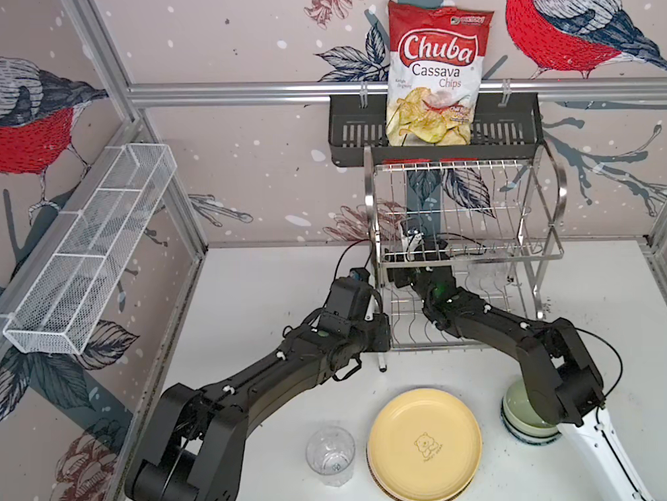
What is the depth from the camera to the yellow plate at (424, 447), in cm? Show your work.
Edge pixels: (365, 447), (483, 447)
True size ≈ 20.8 cm
Size in the image = 483 - 365 = 118 px
Focal length ≈ 480 px
Depth = focal length · true size / size in the image = 480 · 20.8 / 118 = 84.6 cm
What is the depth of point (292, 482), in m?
0.851
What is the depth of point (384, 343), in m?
0.825
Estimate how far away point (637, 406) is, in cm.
94.2
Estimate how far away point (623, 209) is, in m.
1.215
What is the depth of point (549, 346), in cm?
70.8
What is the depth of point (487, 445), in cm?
90.2
